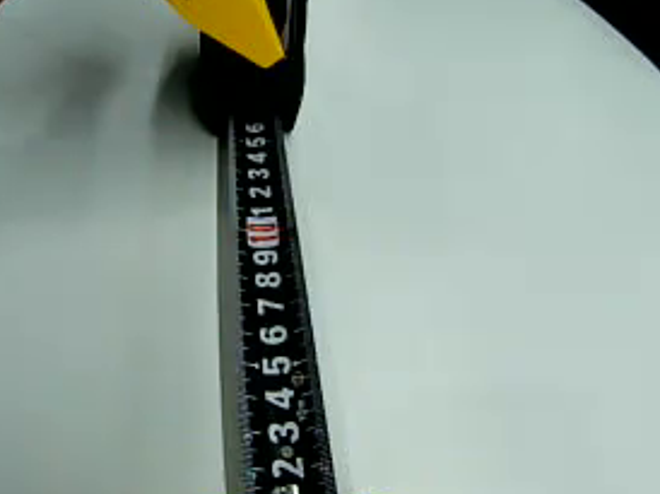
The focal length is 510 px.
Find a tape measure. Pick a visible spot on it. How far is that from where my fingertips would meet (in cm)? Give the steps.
Where the fingertips would meet: at (315, 482), depth ≈ 12.5 cm
Tape measure: at (285, 444), depth ≈ 11.8 cm
Forward = object depth - fingertip depth = 11.8 - 12.5 = -0.7 cm
Right of the fingertips ≈ -0.8 cm
Down from the fingertips ≈ -1.4 cm
Total distance = √(forward² + right² + down²) = √((-0.7)² + (-0.8)² + (-1.4)²) = 1.8 cm
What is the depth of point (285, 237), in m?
0.171
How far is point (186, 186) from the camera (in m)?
0.203
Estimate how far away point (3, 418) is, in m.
0.135
